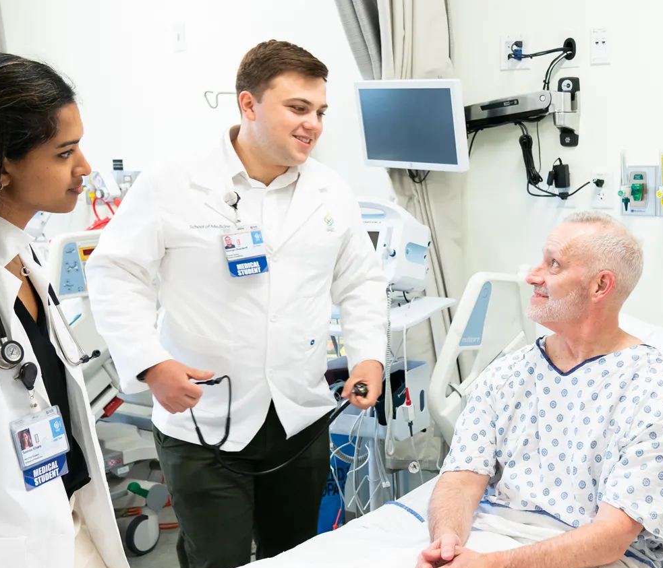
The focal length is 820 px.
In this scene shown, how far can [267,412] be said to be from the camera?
6.22 ft

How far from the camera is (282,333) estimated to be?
1891mm

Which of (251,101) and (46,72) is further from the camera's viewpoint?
(251,101)

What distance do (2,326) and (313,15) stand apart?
8.40ft

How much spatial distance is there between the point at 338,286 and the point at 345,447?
1164mm

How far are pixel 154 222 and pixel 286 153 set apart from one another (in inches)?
13.5

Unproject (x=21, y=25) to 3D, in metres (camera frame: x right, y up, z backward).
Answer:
(-1.74, 1.46, -4.49)

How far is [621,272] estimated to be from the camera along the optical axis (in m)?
1.73

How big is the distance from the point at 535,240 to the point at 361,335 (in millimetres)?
1189

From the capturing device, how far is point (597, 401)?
168 cm

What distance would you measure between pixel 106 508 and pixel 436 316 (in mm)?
1787

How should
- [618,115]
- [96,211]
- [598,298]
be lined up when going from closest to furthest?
1. [598,298]
2. [618,115]
3. [96,211]

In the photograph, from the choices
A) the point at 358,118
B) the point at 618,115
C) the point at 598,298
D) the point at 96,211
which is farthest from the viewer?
the point at 96,211

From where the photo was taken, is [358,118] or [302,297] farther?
[358,118]

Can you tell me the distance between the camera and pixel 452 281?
3077mm

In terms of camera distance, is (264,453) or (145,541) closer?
(264,453)

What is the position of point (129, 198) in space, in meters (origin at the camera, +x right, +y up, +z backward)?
(-0.47, 0.20, -1.88)

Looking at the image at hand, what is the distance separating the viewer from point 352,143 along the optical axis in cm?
340

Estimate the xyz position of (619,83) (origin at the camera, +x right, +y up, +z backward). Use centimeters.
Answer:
(92, 64, -269)

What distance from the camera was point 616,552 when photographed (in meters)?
1.52

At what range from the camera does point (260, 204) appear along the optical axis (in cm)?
194

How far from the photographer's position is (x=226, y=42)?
369 centimetres

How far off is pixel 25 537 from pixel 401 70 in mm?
2178
